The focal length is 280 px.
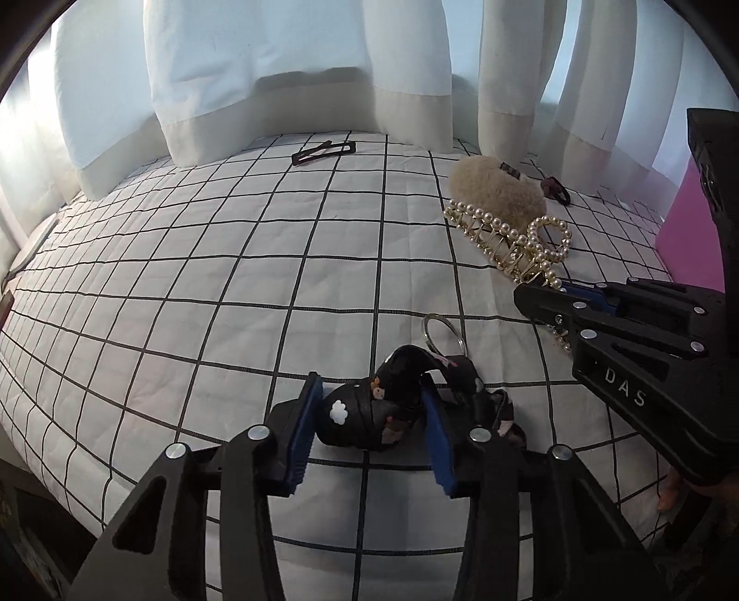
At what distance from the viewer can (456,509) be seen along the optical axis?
0.094m

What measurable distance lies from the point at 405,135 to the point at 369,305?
0.227m

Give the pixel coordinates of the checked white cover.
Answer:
[185, 301]

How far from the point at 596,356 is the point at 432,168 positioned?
230mm

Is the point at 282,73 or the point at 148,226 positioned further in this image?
the point at 282,73

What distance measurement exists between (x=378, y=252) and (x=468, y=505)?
15.0 cm

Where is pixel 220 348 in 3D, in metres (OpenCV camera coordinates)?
(-0.081, 0.021, 0.138)

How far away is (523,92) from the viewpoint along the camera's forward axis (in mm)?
180

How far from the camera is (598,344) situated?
77 millimetres

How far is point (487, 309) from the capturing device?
0.153 metres

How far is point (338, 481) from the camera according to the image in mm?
103

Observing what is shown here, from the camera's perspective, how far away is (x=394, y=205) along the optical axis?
0.682 feet

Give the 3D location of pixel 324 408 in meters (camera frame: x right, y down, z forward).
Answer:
(-0.017, 0.038, 0.104)

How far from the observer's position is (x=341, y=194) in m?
0.217

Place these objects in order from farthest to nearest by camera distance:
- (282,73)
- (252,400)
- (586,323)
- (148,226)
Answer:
(282,73) > (148,226) > (252,400) > (586,323)

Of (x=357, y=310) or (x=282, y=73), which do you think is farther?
(x=282, y=73)

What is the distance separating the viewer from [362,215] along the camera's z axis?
0.200 meters

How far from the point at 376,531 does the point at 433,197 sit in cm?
22.7

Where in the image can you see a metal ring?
(444, 333)

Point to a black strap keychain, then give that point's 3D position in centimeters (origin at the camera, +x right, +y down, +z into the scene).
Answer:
[365,416], at (-0.2, 3.9, 9.9)
